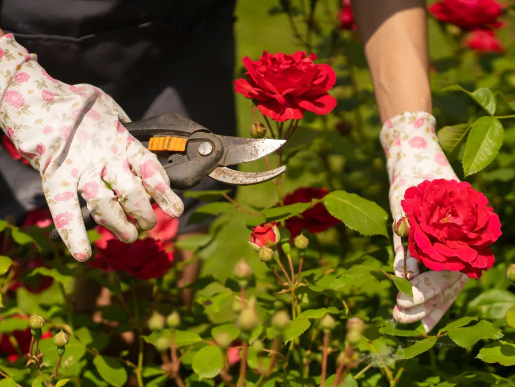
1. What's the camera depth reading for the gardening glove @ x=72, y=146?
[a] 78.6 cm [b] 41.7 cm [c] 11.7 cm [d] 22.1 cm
[a]
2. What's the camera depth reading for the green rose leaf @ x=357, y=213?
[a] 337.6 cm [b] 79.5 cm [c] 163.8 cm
[b]
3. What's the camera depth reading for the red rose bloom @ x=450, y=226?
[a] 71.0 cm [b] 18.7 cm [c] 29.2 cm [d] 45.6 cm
[a]
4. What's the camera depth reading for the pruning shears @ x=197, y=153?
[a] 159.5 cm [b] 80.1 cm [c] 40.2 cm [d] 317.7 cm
[b]
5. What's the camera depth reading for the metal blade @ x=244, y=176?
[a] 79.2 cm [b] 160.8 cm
[a]
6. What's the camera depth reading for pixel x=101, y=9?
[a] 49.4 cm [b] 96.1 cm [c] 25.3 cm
[b]
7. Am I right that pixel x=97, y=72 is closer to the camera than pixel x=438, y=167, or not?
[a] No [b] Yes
[a]
